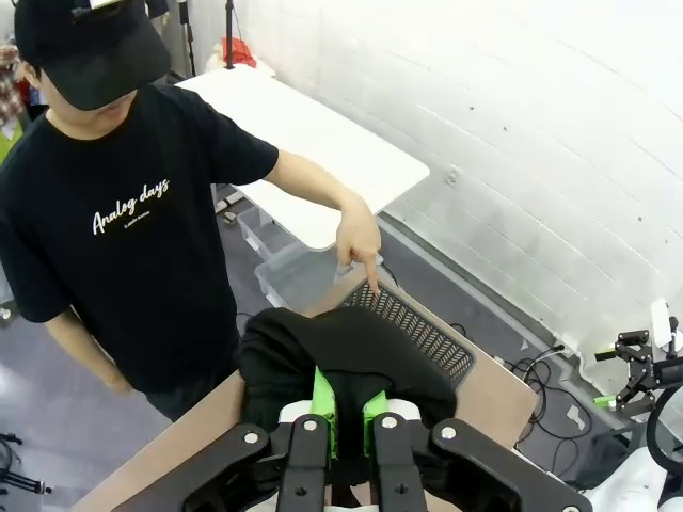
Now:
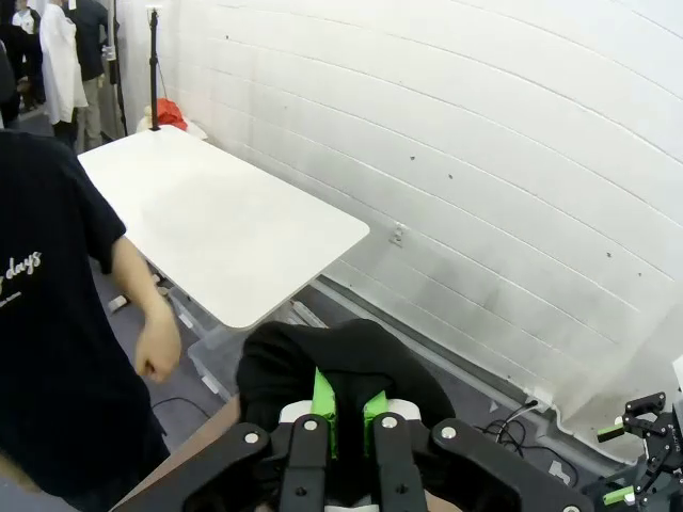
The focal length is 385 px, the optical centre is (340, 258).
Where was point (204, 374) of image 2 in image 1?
[268, 292]
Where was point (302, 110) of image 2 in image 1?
[369, 55]
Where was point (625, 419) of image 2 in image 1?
[617, 345]
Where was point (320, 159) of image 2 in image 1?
[384, 101]
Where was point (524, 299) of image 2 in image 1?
[561, 248]
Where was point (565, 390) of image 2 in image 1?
[590, 340]
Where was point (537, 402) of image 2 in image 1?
[564, 347]
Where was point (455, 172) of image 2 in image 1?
[509, 125]
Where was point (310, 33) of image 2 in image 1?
out of view
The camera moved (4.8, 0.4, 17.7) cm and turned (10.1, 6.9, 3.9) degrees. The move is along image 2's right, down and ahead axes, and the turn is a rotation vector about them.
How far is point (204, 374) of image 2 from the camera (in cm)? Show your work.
Match in image 1: (268, 292)
Lens distortion: too large to triangulate
Depth ~ 157.5 cm
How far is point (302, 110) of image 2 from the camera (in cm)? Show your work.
Match in image 1: (369, 55)
Lens distortion: too large to triangulate
Depth ~ 176.2 cm
